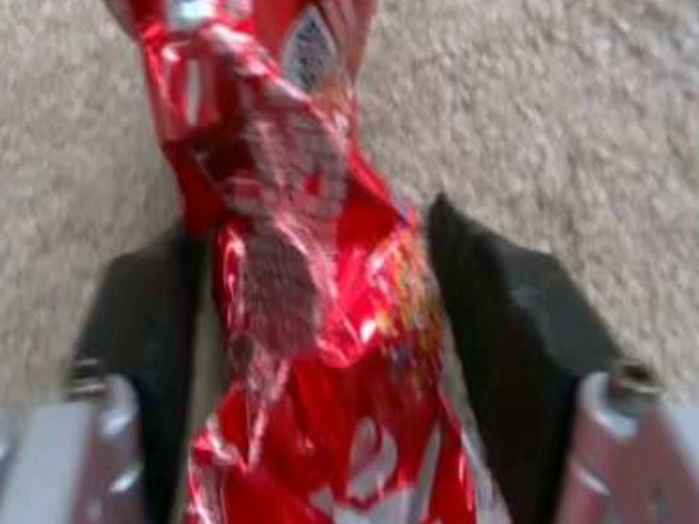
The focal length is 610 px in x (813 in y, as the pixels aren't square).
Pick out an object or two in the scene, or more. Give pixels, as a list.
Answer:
- crushed red can [264, 120]

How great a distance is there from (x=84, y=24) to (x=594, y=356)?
0.124 metres

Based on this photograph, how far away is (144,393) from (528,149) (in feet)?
0.305

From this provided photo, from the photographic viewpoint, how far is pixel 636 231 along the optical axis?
133mm

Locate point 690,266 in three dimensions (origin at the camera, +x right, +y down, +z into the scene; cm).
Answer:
(6.7, 0.1, 13.2)

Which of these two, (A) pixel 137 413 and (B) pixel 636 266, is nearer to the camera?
(A) pixel 137 413

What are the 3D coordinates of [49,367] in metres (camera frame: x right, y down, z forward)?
(-0.063, 0.017, 0.124)

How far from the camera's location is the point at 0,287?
0.127 m

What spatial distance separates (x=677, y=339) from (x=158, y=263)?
3.89 inches

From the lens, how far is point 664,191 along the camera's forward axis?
0.136m

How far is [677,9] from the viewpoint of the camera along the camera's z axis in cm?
14.5

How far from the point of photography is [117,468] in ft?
0.247

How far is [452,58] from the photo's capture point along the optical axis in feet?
0.468

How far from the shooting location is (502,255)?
0.104m

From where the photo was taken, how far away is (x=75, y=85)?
13.9 cm

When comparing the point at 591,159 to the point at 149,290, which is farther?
the point at 591,159

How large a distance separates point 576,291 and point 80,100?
0.360 feet

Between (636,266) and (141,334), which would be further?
(636,266)
